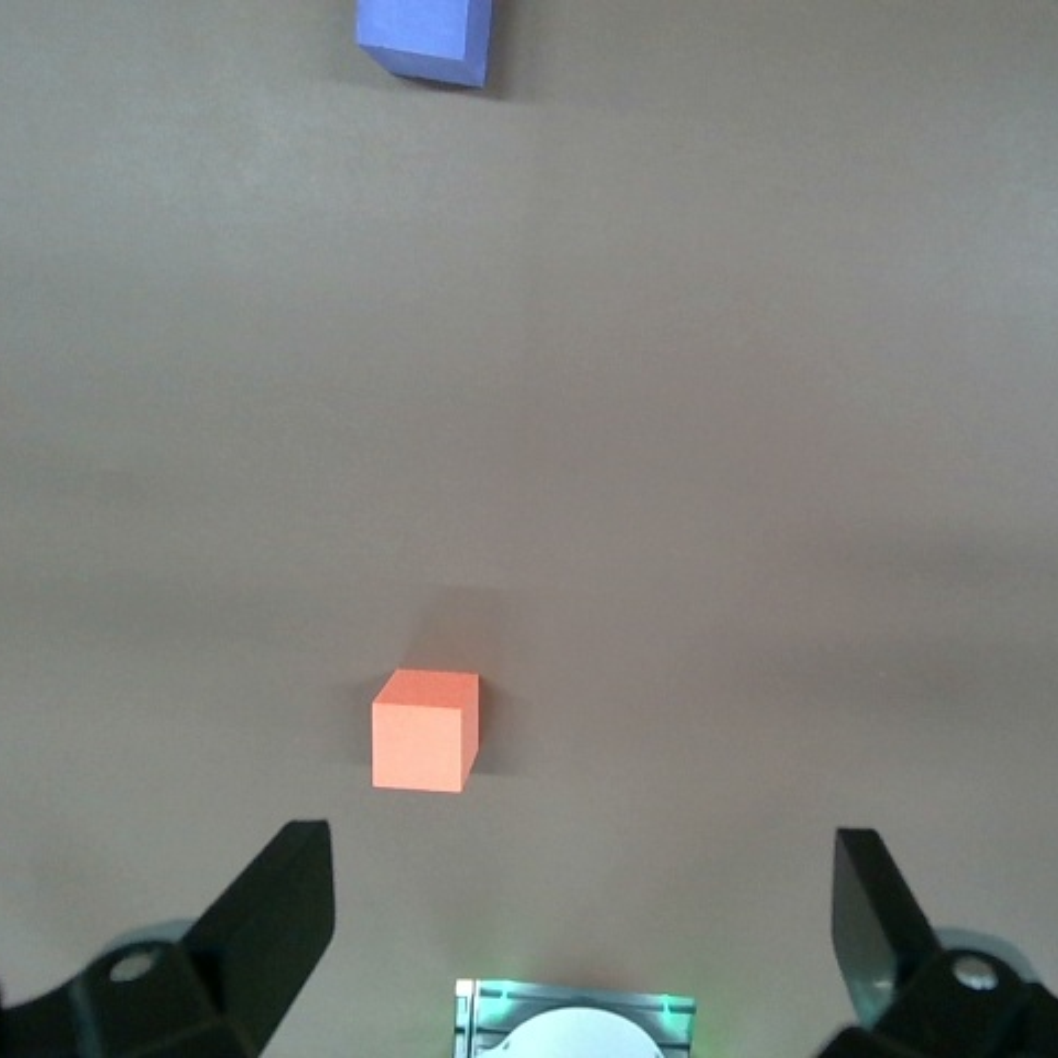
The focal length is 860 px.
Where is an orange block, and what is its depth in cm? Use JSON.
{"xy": [424, 710], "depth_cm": 56.5}
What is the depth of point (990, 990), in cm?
10.0
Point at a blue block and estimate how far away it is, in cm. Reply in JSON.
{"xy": [417, 38], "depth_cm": 46.0}
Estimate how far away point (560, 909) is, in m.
0.673
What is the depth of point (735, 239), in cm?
54.4
